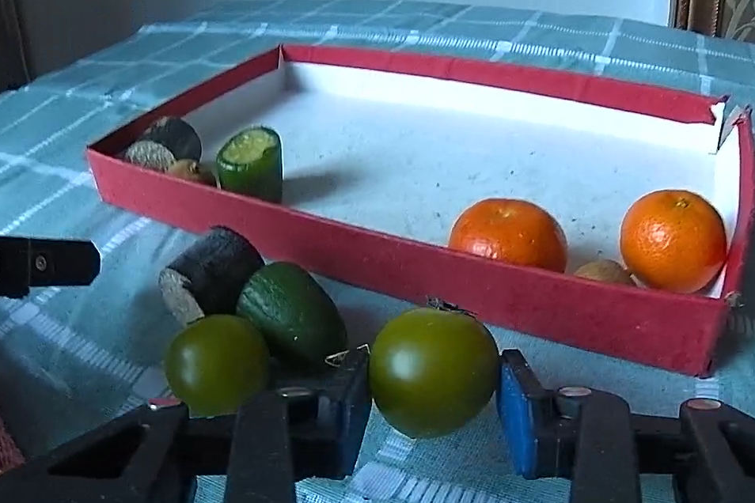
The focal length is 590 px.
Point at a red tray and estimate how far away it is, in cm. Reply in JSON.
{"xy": [555, 139], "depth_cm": 33.5}
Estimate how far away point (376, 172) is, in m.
0.308
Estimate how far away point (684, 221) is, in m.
0.209
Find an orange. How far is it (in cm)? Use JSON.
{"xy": [669, 232], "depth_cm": 20.9}
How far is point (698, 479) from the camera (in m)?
0.072
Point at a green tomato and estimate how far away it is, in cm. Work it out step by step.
Position in the image: (432, 361)
Edge pixels: (434, 308), (434, 436)
Size in the image = 436 - 308 = 128 px
Physical size ≈ 2.9 cm
Distance = focal length × physical size / size in the image = 590 × 2.9 / 128 = 13.4 cm
